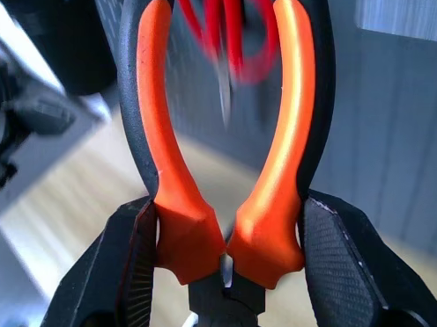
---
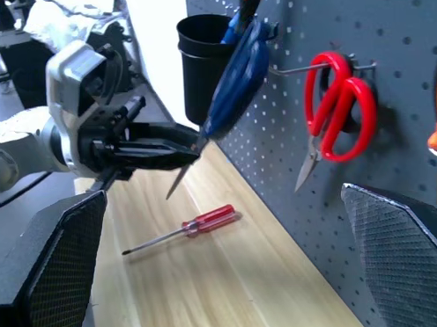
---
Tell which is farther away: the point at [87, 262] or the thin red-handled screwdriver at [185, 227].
the thin red-handled screwdriver at [185, 227]
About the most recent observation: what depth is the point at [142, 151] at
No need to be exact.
315 millimetres
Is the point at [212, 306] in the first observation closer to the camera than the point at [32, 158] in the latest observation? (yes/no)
yes
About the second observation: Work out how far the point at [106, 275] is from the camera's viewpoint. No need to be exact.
442 millimetres
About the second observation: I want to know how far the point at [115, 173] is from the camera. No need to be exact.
322 millimetres
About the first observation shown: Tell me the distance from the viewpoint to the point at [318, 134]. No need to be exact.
87 millimetres
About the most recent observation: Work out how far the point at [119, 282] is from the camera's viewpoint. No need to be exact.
434 millimetres
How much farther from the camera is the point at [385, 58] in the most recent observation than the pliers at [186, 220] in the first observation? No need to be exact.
189 millimetres
